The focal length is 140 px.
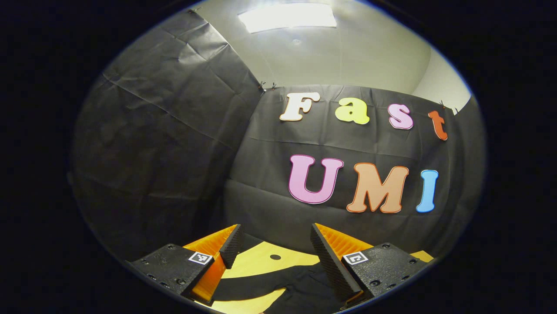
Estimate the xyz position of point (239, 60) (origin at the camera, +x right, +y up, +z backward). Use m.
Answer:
(-0.290, 0.840, -0.761)

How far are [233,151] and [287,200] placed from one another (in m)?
0.54

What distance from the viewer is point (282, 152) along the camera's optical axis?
87.8cm

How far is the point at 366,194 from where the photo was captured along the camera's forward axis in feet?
1.94

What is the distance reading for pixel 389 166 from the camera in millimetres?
571

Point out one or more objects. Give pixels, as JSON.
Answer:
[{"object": "wooden table", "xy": [261, 264]}, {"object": "black garment", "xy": [300, 285]}, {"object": "sleeve", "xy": [248, 291]}]

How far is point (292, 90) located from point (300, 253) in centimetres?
133.1

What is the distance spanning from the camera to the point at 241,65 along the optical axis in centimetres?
80.1

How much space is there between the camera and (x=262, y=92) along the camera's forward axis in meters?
1.19

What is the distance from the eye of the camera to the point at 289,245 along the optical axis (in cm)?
65.5

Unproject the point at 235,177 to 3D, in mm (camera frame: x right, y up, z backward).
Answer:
(-308, -154, -952)

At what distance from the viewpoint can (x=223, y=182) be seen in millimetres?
898

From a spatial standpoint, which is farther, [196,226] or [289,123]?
[289,123]

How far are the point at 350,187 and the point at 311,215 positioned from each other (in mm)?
267

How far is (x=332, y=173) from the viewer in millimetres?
705

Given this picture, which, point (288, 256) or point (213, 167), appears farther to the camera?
point (213, 167)

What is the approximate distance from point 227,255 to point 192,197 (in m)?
0.71
